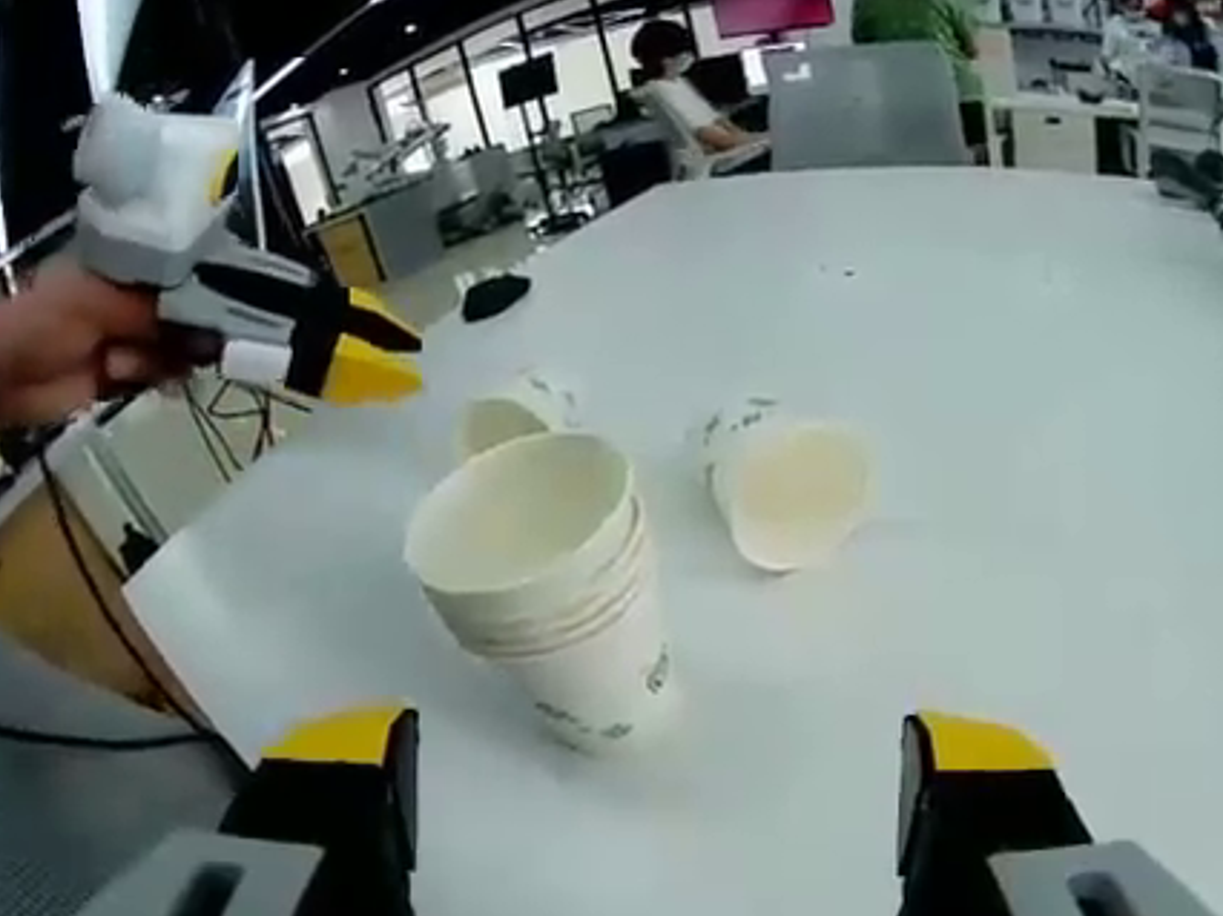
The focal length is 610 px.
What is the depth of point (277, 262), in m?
0.265
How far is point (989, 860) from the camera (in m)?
0.055
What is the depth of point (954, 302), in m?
0.467
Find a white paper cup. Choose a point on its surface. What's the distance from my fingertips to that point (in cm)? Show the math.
Where the fingertips would meet: pixel (706, 673), depth ~ 12.8 cm
White paper cup: pixel (532, 406), depth ~ 34.0 cm
Ahead = object depth - fingertip depth = 34.0 - 12.8 = 21.2 cm
Right of the fingertips ~ -8.1 cm
Down from the fingertips ~ -6.7 cm
Distance = sqrt(ahead**2 + right**2 + down**2) = sqrt(21.2**2 + (-8.1)**2 + (-6.7)**2) = 23.7 cm
